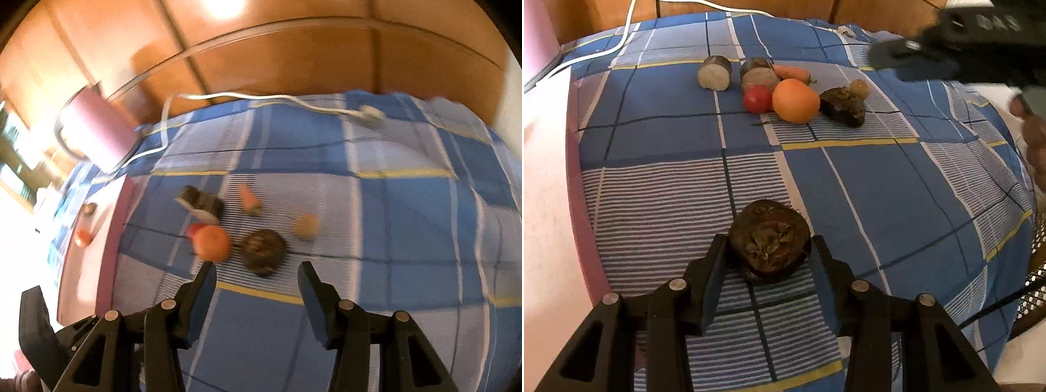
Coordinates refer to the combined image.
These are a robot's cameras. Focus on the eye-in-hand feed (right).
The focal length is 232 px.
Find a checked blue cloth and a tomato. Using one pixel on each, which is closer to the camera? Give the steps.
Checked blue cloth: at (883, 189), depth: about 16.6 cm
Tomato: at (758, 99), depth: about 18.8 cm
Comparison: 16.6 < 18.8
Answer: checked blue cloth
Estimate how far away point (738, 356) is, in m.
0.09
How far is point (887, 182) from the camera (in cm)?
17.1
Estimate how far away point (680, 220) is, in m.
0.13
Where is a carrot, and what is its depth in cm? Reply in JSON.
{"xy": [792, 72], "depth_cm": 23.1}
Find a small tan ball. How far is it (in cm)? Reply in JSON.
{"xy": [860, 88], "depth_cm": 22.7}
